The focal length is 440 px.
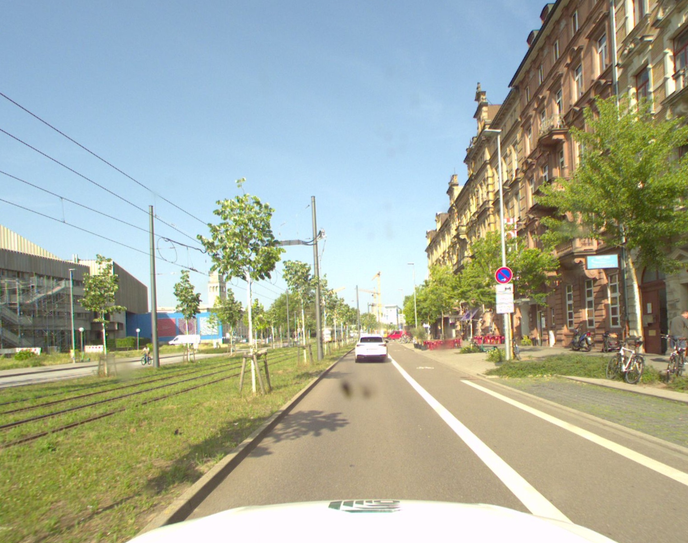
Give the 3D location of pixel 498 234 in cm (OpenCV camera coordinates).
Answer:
(789, -178, 2251)

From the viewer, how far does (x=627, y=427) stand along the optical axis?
6.27 m

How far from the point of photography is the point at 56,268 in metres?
74.0

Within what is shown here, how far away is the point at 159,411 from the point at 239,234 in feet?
15.3

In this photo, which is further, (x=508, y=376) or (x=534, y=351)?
(x=534, y=351)

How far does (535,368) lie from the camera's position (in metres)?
13.8

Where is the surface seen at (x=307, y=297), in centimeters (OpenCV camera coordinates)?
(-177, 133, 2145)

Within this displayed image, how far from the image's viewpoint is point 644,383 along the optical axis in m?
9.98

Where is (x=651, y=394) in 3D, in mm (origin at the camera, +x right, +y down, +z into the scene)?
(6424, 2518, 8640)

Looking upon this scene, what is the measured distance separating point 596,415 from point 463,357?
54.1 ft

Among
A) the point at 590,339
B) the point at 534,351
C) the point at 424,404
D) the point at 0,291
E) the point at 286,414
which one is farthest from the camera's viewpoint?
the point at 0,291

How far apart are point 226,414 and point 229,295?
3493 cm

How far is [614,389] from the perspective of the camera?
32.3ft

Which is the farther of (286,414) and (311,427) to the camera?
(286,414)

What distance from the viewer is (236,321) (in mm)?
41400

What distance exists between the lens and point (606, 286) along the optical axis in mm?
21200

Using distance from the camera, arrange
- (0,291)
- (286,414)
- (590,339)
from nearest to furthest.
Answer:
1. (286,414)
2. (590,339)
3. (0,291)

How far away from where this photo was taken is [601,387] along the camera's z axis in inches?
404

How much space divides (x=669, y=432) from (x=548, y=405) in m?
2.89

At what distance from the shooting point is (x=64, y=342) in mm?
69076

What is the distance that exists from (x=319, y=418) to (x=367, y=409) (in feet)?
4.51

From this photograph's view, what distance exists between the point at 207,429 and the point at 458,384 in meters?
8.35

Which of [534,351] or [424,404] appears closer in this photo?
[424,404]
